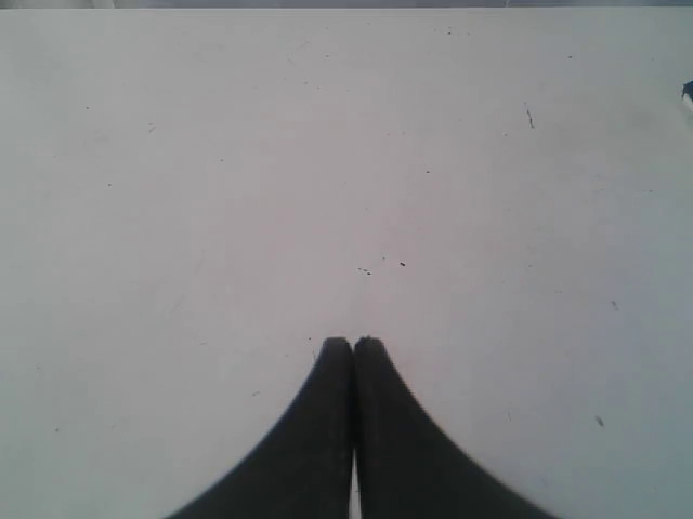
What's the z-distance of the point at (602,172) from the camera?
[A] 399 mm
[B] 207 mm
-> [A]
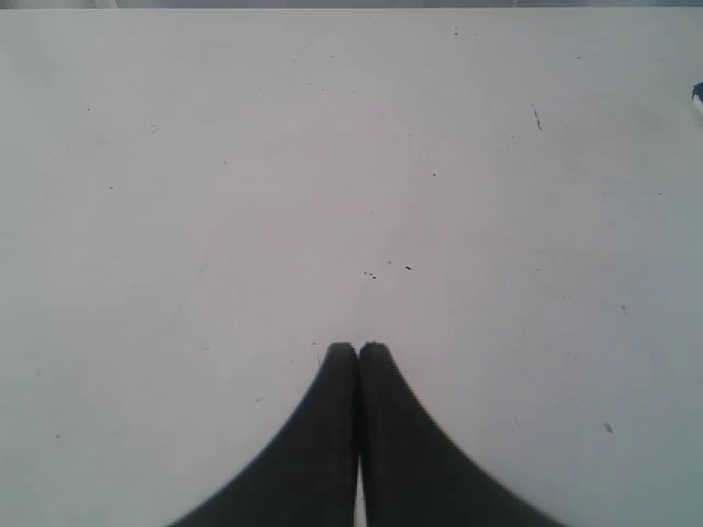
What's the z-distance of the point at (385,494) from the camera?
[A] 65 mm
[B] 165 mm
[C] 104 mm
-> [A]
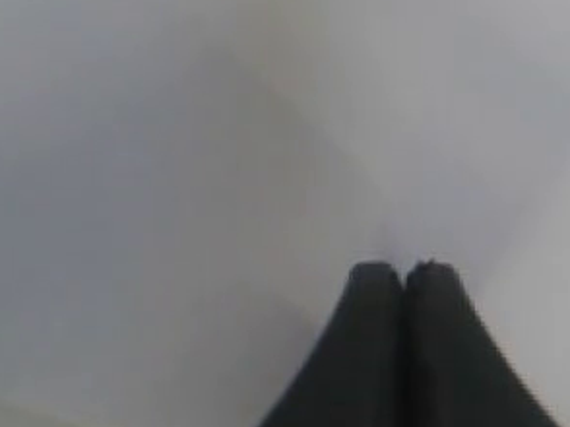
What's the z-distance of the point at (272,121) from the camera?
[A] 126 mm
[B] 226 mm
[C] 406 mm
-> [A]
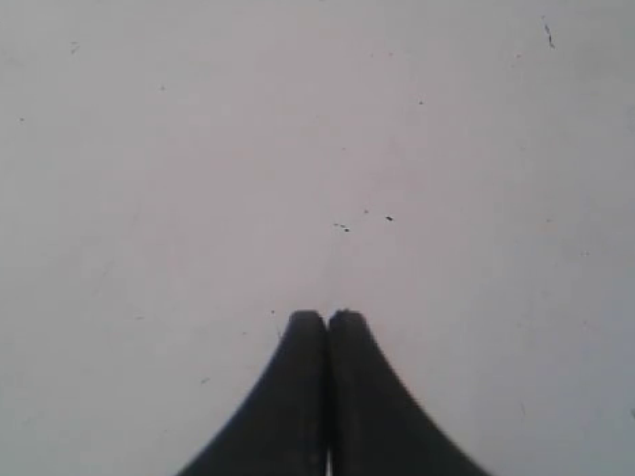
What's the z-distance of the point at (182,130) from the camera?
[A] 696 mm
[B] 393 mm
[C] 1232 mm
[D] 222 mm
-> [B]
